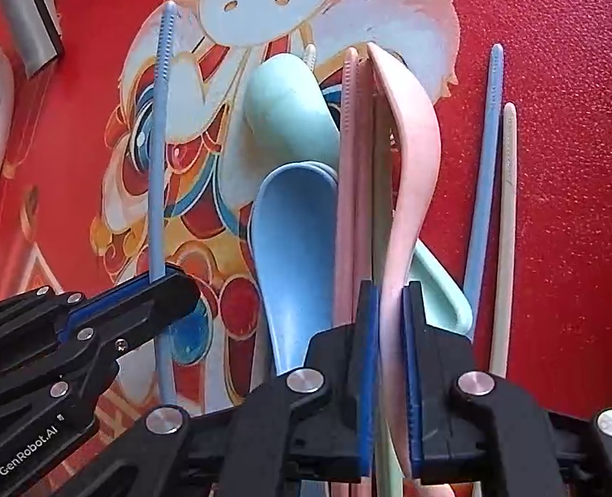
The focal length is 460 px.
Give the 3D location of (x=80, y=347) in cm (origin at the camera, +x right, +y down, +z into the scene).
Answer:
(-7.9, 3.7, 14.3)

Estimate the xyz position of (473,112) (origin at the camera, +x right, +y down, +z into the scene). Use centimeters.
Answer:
(6.1, -5.0, 15.5)

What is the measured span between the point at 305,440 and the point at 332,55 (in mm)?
163

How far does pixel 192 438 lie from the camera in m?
0.080

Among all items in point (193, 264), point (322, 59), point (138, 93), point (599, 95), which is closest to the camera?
point (599, 95)

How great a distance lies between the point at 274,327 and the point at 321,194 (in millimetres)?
52

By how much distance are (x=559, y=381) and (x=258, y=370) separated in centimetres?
12.1

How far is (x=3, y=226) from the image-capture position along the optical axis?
36.1 centimetres

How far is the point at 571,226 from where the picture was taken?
0.135 metres

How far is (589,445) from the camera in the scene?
65 mm

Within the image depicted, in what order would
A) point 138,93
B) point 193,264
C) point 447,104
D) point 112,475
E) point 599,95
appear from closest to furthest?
point 112,475 → point 599,95 → point 447,104 → point 193,264 → point 138,93

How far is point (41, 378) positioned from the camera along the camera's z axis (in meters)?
0.132

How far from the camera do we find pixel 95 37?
0.986 feet

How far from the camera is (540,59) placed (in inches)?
5.56

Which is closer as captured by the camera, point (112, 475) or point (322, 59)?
point (112, 475)

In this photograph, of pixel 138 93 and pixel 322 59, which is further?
pixel 138 93

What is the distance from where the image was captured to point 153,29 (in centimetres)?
25.9

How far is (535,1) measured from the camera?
14.2 centimetres

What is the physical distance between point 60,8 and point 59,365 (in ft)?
1.220

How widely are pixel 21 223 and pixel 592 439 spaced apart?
40.5 cm

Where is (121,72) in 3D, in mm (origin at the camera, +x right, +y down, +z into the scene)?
(-128, -111, 272)

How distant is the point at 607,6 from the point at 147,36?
0.864 feet

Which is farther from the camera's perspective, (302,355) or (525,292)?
(302,355)
